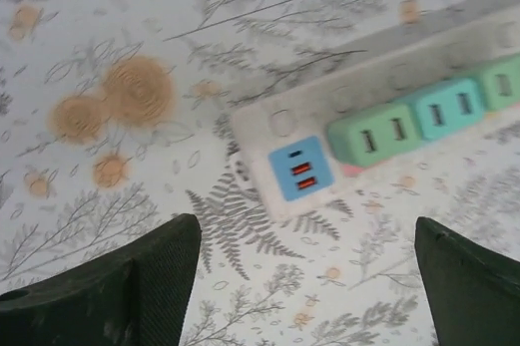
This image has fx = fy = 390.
gripper pushed 20 centimetres where it points... still short of the white power strip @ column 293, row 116? Yes or no?
No
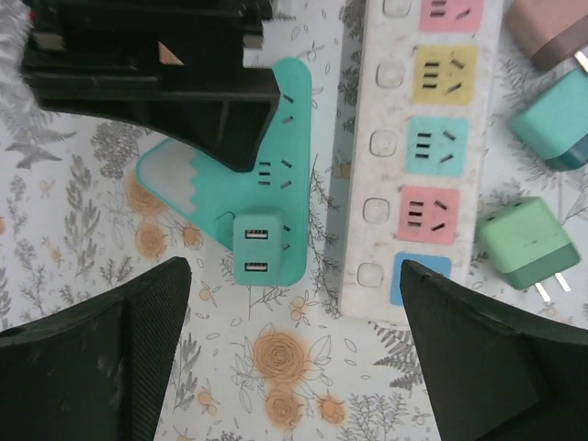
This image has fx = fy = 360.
gripper pushed 7 centimetres where it points... still short of the teal socket block @ column 437, row 140? Yes or no?
Yes
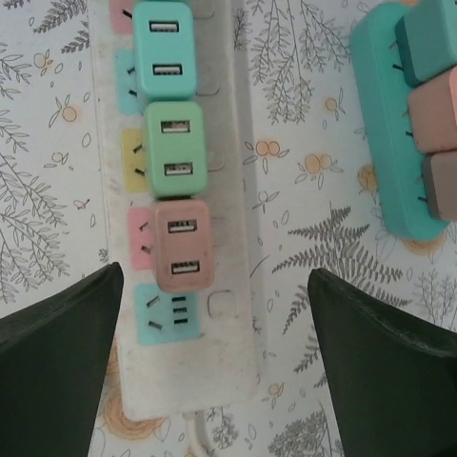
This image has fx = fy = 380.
gripper pushed 3.7 centimetres where it points... still short of the large teal block @ column 163, row 24? Yes or no?
Yes
